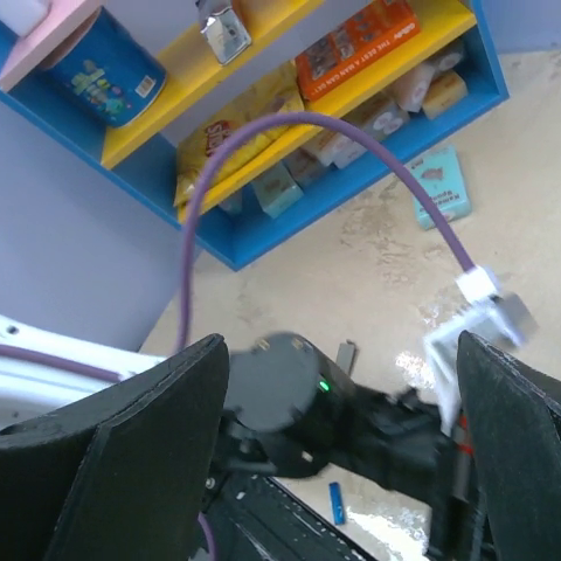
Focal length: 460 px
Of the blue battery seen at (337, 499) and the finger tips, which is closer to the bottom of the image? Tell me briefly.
The blue battery seen at (337, 499) is closer to the bottom edge than the finger tips.

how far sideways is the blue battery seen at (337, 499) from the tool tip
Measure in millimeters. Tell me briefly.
That's 7 mm to the left.

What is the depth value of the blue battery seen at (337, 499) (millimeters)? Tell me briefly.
It's about 500 mm away.

